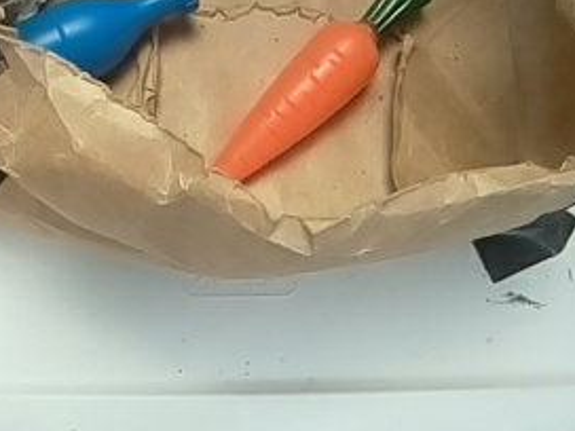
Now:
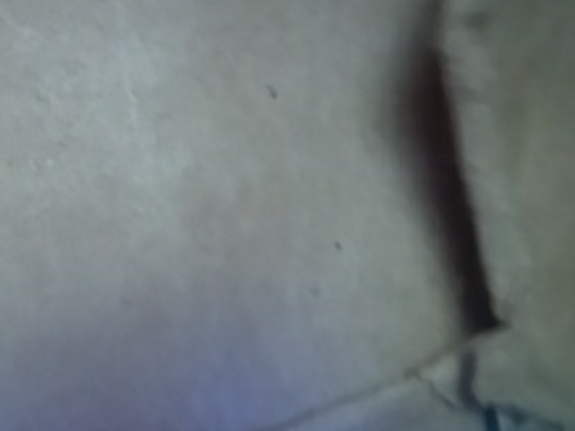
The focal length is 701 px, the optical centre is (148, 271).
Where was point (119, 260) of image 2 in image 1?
out of view
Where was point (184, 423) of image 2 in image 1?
[313, 5]
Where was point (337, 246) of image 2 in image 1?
out of view
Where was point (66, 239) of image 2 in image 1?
out of view
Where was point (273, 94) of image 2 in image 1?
out of view
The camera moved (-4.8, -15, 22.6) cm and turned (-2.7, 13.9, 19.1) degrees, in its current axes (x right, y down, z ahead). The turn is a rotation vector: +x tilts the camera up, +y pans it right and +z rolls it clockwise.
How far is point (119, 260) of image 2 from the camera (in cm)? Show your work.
Same point in image 1: out of view, so can't triangulate
Estimated depth ≈ 7.0 cm
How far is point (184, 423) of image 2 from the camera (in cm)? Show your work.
Same point in image 1: (313, 5)
Lens distortion: small
Without the rotation = (313, 5) rotated by (2.7, -13.9, -19.1) degrees = (43, -41)
Shift in y = -41 - 423 = -464 px
Pixels from centre = -41 - 271 = -312 px
Depth = (focal length × move down - pixels from centre × move ahead) / shift = (701 × (-15) - (-312) × 22.6) / (-464) = (-10515 - (-7051.2)) / (-464) = -3463.8 / (-464) = 7.5 cm
